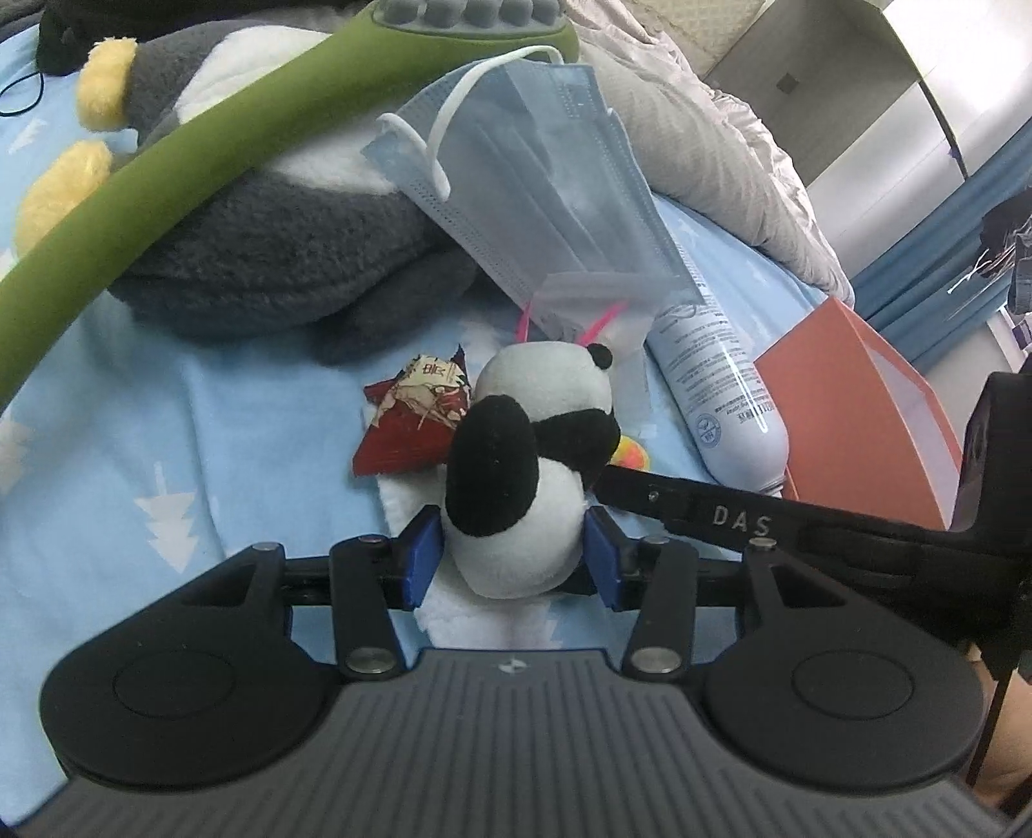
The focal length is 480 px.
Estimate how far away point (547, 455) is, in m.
0.161
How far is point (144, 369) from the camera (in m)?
0.144
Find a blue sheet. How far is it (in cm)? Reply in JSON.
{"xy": [152, 455], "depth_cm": 13.5}
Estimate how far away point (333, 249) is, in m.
0.150
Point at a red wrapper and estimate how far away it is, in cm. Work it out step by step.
Pixel: (420, 405)
Opposite edges: (401, 371), (418, 469)
Span in the image = √((418 - 401)² + (469 - 371)²) = 99 px
True span ≈ 3.6 cm
Distance = focal length × true span / span in the image = 480 × 3.6 / 99 = 17.5 cm
